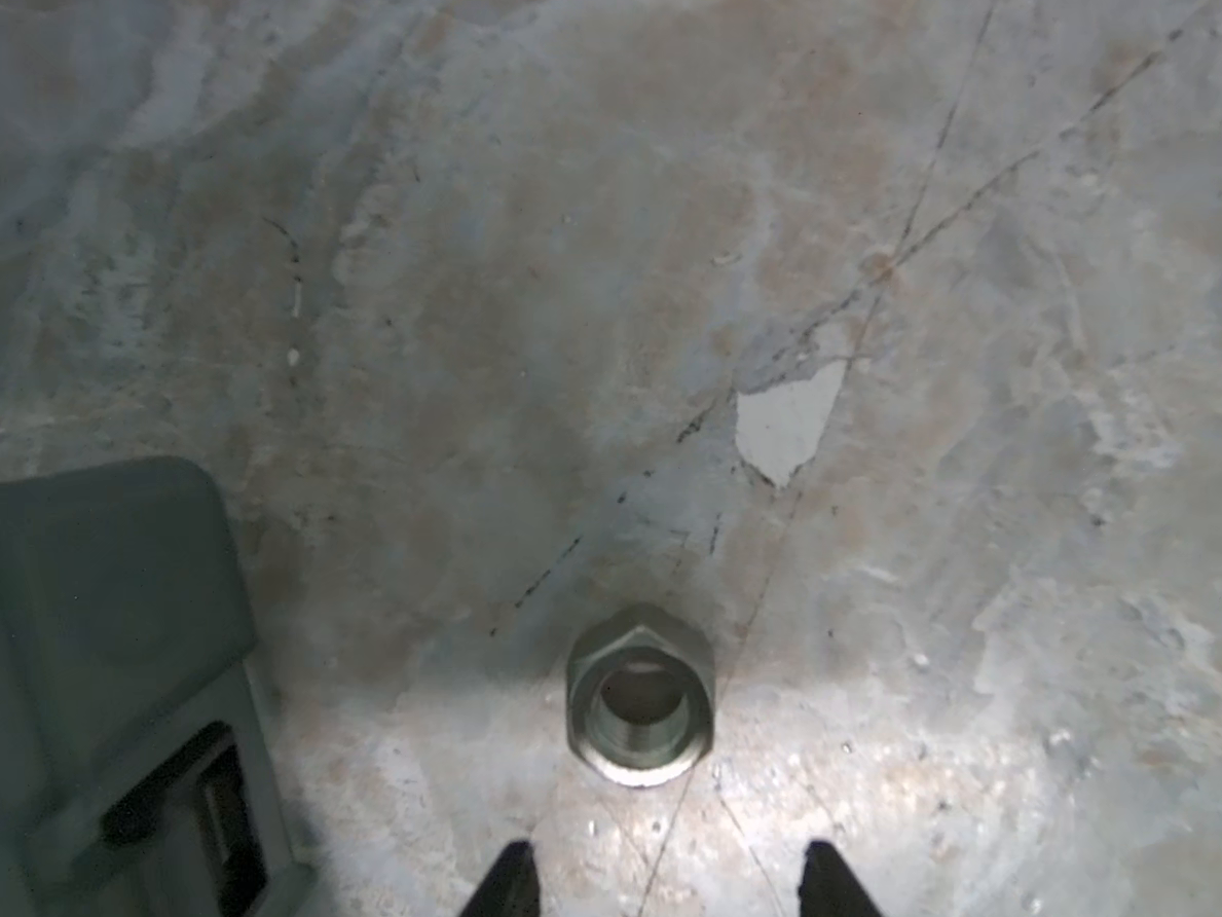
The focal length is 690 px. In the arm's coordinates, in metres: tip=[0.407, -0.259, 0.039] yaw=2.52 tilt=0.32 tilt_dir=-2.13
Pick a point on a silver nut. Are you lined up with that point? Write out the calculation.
Silver nut: at (637, 664)
Where the gripper would land: (666, 773)
Offset right in the picture ≈ -0.005 m
Offset up in the picture ≈ 0.019 m
Picture right, in the arm's axes = (cos(yaw), sin(yaw)) = (cos(2.52), sin(2.52)) = (-0.813, 0.582)
Picture up, in the arm's axes = (-sin(yaw), cos(yaw)) = (-0.582, -0.813)
Move = offset right × picture right + offset up × picture up = -0.005 × (-0.813, 0.582) + 0.019 × (-0.582, -0.813) = (-0.007, -0.018) m
Goal = tip + move = (0.407, -0.259) + (-0.007, -0.018) = (0.400, -0.277) m
Distance to move = √((-0.007)² + (-0.018)²) = 0.019 m
Lined up (within 0.02 m)? 0.019 < 0.02, so yes
